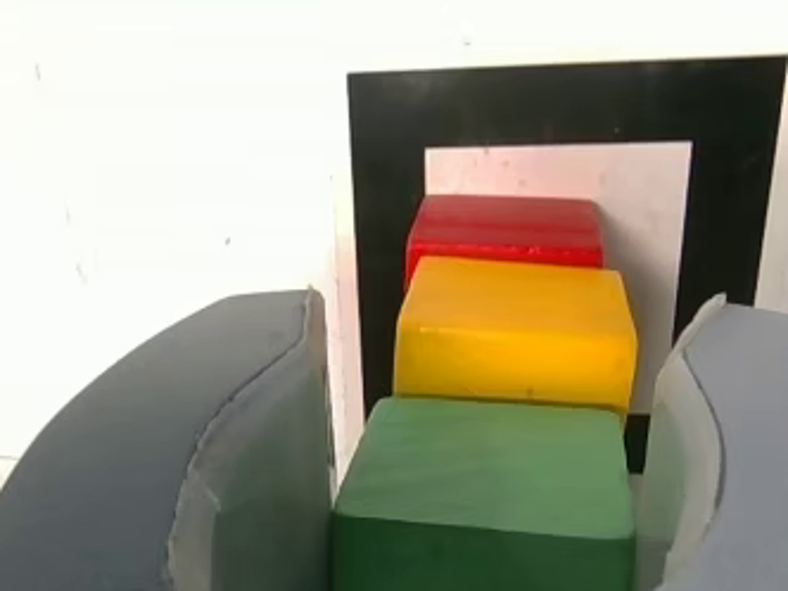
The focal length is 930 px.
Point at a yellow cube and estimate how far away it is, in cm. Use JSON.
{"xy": [513, 328], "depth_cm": 15.8}
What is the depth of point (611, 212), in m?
0.221
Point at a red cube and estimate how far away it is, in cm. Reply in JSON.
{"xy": [509, 231], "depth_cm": 19.8}
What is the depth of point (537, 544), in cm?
11.9
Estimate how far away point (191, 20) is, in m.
0.221
